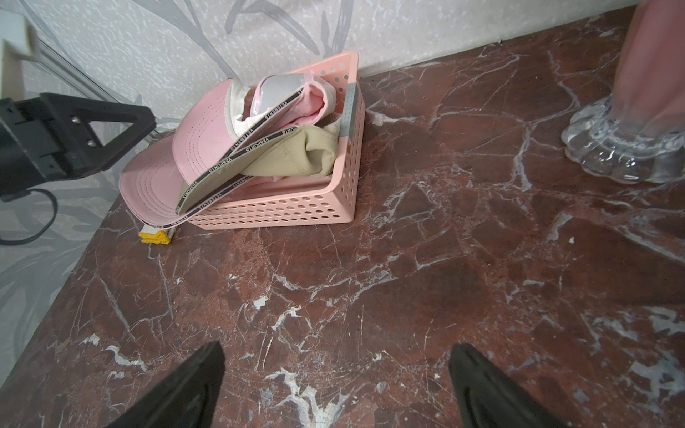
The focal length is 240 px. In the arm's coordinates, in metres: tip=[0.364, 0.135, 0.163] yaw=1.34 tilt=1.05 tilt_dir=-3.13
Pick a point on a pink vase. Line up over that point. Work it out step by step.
Pink vase: at (614, 131)
Going straight down, the gripper lands at: (404, 363)
Error right in the picture ≈ 0.205 m
Error up in the picture ≈ 0.160 m
Picture right, in the arm's axes = (cos(yaw), sin(yaw)) = (cos(1.34), sin(1.34)) = (0.229, 0.973)
Picture up, in the arm's axes = (-sin(yaw), cos(yaw)) = (-0.973, 0.229)
Move = error right × picture right + error up × picture up = 0.205 × (0.229, 0.973) + 0.160 × (-0.973, 0.229) = (-0.109, 0.236) m
Goal = tip + move = (0.364, 0.135) + (-0.109, 0.236) = (0.255, 0.371) m
Distance to move = √((-0.109)² + 0.236²) = 0.260 m
Lined up already (within 0.02 m)? 0.260 ≥ 0.02, so no
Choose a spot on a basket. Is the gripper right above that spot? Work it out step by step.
Basket: at (293, 201)
Going straight down, the gripper lands at: (404, 363)
Error right in the picture ≈ -0.087 m
Error up in the picture ≈ 0.141 m
Picture right, in the arm's axes = (cos(yaw), sin(yaw)) = (cos(1.34), sin(1.34)) = (0.229, 0.973)
Picture up, in the arm's axes = (-sin(yaw), cos(yaw)) = (-0.973, 0.229)
Move = error right × picture right + error up × picture up = -0.087 × (0.229, 0.973) + 0.141 × (-0.973, 0.229) = (-0.157, -0.052) m
Goal = tip + move = (0.364, 0.135) + (-0.157, -0.052) = (0.207, 0.083) m
Distance to move = √((-0.157)² + (-0.052)²) = 0.165 m
Lined up (within 0.02 m)? 0.165 ≥ 0.02, so no
